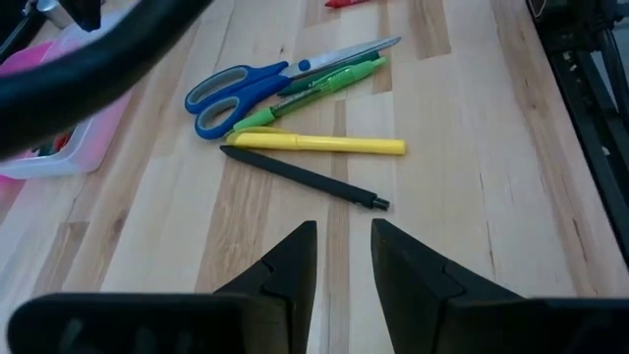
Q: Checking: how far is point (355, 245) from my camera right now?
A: Around 18.9 cm.
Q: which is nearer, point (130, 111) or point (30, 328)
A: Point (30, 328).
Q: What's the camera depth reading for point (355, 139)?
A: Around 21.6 cm.
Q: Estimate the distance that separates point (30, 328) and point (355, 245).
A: Around 16.5 cm.
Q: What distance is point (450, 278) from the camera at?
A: Around 6.6 cm.
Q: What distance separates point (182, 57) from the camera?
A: Around 35.6 cm.
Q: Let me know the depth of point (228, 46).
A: Around 33.5 cm.
